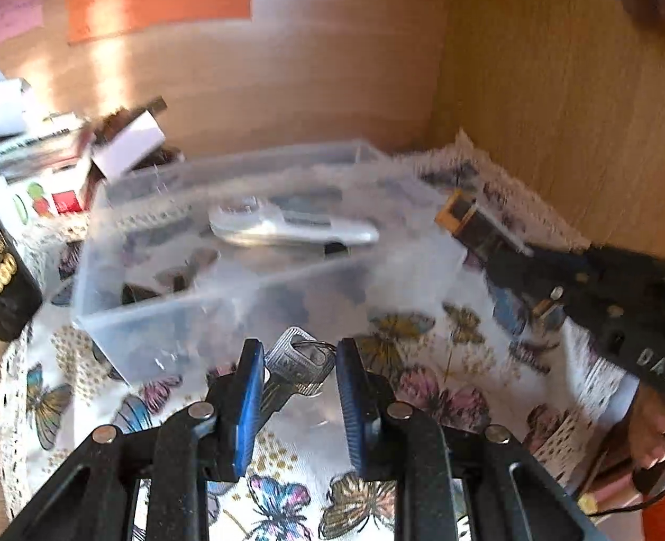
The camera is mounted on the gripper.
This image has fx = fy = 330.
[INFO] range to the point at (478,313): 26.1 cm.
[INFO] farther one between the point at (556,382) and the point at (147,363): The point at (556,382).
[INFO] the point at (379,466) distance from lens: 7.0 cm.
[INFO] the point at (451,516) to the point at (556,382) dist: 23.3 cm.
